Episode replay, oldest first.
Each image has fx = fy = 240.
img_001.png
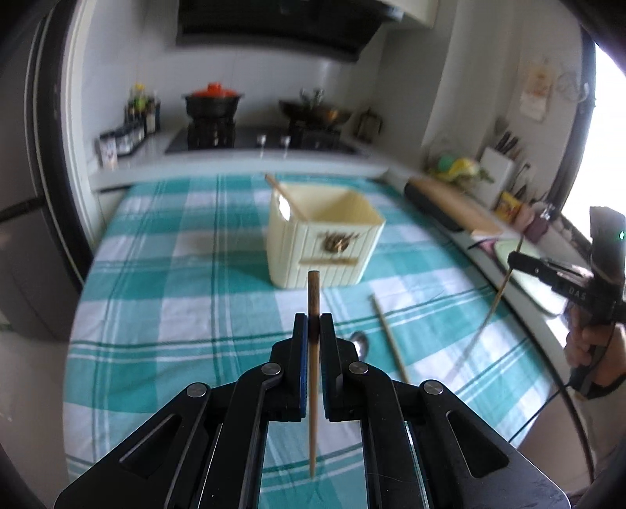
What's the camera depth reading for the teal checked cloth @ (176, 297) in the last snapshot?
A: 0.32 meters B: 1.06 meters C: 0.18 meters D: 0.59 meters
A
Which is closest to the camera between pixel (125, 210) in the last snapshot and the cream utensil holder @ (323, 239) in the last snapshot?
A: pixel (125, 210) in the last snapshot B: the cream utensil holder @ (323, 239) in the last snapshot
B
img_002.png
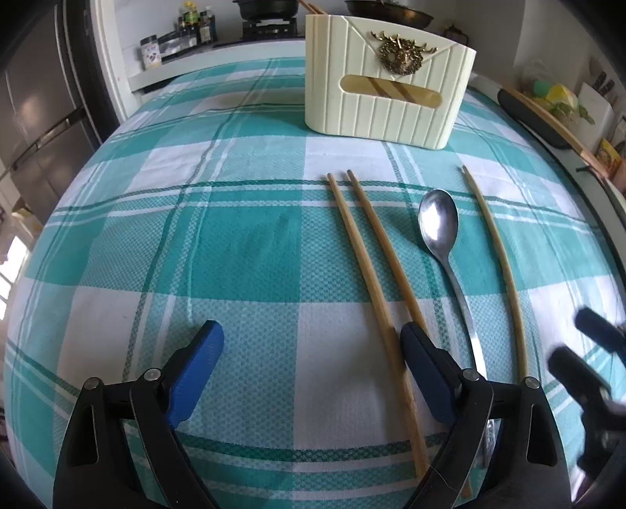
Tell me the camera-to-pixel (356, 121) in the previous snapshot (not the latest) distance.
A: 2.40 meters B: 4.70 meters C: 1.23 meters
C
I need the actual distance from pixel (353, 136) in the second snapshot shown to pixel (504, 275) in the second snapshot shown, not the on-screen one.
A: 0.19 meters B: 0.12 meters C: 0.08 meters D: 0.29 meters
A
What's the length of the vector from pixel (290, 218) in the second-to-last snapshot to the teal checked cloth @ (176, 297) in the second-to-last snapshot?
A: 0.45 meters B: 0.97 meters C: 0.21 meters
C
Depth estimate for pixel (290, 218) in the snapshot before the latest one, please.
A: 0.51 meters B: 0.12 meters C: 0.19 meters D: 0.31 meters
D
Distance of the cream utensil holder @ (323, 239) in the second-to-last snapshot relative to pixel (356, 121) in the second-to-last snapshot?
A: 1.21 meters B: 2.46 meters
A
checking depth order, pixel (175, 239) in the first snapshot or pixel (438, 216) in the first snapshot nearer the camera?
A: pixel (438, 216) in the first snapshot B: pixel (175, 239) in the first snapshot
B
